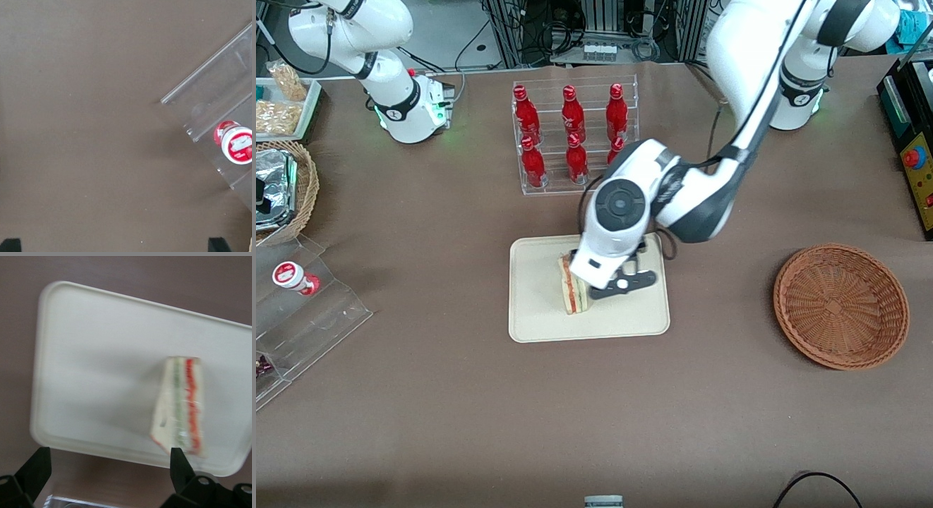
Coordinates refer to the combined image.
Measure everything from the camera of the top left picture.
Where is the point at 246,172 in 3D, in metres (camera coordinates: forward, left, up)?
(0.606, -0.227, -0.088)

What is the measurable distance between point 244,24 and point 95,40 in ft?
0.878

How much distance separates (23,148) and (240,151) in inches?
16.44

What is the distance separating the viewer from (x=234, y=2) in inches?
22.39

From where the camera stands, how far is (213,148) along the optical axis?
0.618 metres

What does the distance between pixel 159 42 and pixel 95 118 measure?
0.607 feet

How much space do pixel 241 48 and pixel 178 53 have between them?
4.38 inches

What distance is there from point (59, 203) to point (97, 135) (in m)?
0.165

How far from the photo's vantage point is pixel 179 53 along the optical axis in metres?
0.594

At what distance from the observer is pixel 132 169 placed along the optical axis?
2.104ft

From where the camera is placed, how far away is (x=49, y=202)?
2.195 feet

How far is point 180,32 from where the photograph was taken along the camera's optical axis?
586 mm

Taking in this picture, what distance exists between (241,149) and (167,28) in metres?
0.276

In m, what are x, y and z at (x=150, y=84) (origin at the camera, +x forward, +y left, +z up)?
(0.609, -0.045, 0.077)

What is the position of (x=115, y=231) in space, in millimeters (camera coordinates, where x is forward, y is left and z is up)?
(672, 21, -218)

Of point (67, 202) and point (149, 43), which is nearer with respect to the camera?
point (149, 43)

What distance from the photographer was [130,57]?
23.65 inches

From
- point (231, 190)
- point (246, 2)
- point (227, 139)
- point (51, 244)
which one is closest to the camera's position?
point (227, 139)

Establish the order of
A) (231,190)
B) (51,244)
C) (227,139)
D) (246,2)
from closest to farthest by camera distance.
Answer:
(227,139), (246,2), (231,190), (51,244)

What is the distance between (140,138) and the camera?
2.064 feet

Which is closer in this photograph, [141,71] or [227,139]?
[227,139]

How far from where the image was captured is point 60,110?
24.79 inches

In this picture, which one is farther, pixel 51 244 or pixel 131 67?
pixel 51 244
